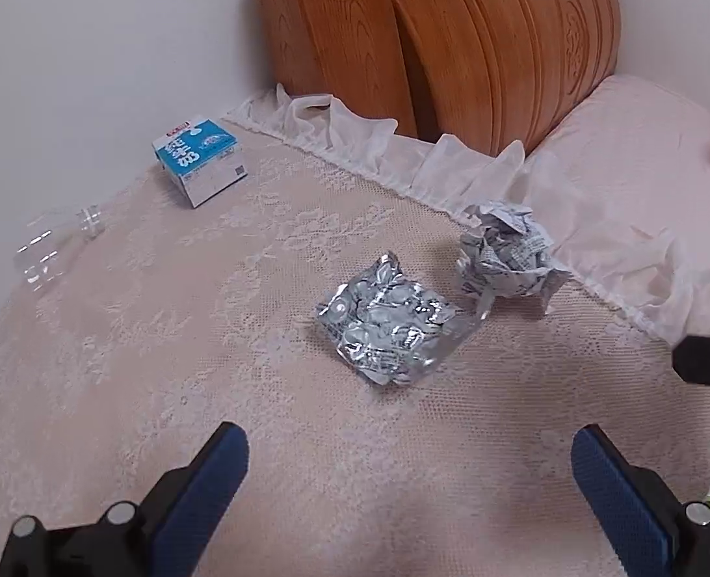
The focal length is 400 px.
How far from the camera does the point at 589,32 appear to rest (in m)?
0.776

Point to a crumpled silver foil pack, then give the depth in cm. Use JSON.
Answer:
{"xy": [394, 322], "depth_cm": 23.9}

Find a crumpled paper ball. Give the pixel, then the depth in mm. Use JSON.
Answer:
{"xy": [508, 257], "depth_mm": 205}

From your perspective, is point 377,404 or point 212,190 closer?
point 377,404

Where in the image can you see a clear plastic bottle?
(56, 237)

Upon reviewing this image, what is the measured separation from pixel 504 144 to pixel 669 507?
2.388ft

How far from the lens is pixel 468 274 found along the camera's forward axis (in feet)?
0.741

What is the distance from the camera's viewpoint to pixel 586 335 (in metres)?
0.213

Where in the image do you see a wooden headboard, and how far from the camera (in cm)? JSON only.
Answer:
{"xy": [482, 23], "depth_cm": 50.0}

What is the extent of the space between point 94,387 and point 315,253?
0.196 m

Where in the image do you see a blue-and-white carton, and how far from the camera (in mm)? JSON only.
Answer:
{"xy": [199, 159], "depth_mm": 323}

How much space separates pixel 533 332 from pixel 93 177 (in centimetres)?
44.8

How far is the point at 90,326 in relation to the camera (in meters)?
0.278

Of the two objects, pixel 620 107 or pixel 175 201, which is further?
pixel 620 107

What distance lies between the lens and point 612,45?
0.954 meters

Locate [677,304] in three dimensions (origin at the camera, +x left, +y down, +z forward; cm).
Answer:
(-21.4, 0.6, 20.3)

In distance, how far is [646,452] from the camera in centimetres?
16.2

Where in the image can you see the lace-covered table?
(92, 367)

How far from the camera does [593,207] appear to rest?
0.858 ft

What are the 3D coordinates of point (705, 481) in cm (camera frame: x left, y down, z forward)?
(-19.6, 10.7, 14.0)

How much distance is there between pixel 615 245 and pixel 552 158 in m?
0.085

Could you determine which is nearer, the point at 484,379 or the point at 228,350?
the point at 484,379

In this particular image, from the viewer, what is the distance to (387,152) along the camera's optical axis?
0.354 m
